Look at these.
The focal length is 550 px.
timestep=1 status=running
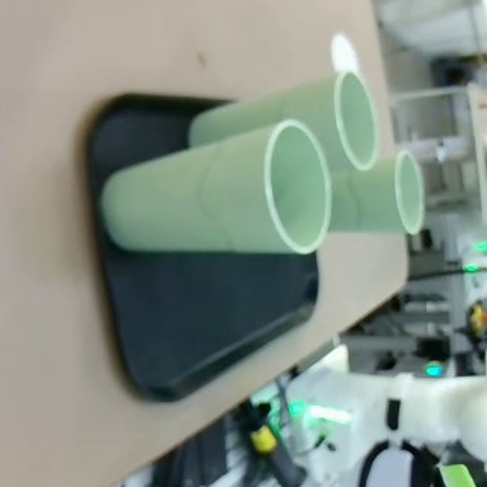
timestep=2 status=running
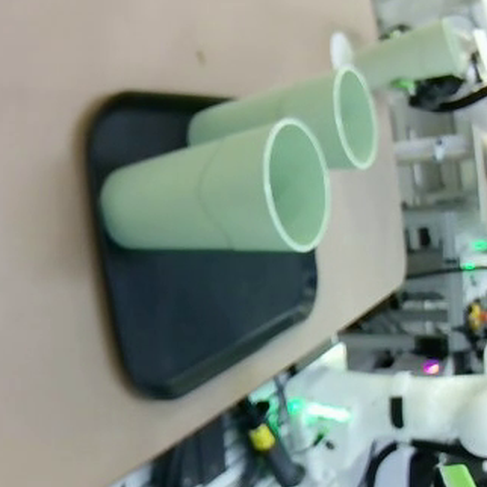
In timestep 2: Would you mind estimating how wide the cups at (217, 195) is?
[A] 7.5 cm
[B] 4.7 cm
A
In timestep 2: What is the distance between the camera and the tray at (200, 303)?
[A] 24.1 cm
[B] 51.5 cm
B
